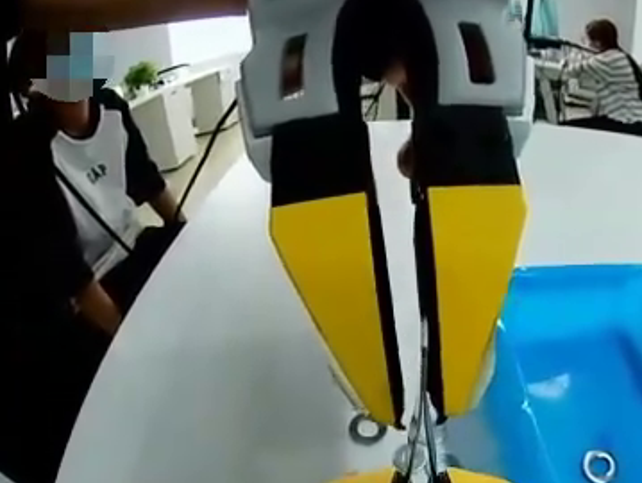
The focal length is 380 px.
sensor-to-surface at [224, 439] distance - 180 mm
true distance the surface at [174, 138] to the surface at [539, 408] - 3430 mm
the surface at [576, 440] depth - 132 mm
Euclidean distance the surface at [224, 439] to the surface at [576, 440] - 184 mm
